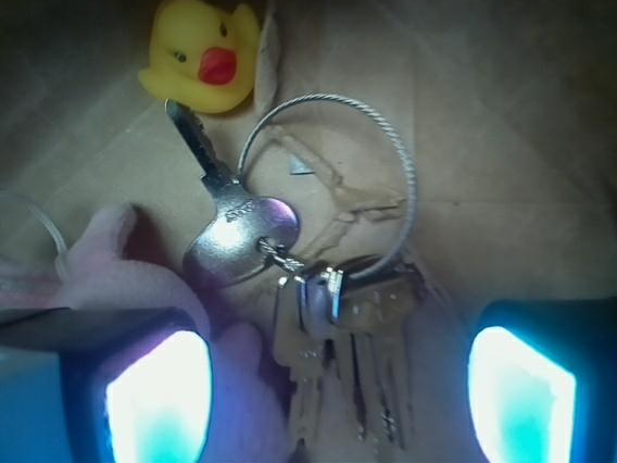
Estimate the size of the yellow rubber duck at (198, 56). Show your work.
Physical size ≈ 2.7 cm
Endpoints: (193, 108), (204, 2)
Apparent size = √((204 - 193)² + (108 - 2)²) = 107 px
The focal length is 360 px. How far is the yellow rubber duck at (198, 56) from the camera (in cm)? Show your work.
Depth = focal length · physical size / apparent size = 360 · 2.7 / 107 = 9.1 cm
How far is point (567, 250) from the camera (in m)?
0.11
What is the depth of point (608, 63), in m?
0.09
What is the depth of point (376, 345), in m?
0.10
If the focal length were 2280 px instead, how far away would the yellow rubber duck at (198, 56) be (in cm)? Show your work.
Depth = focal length · physical size / apparent size = 2280 · 2.7 / 107 = 57.5 cm
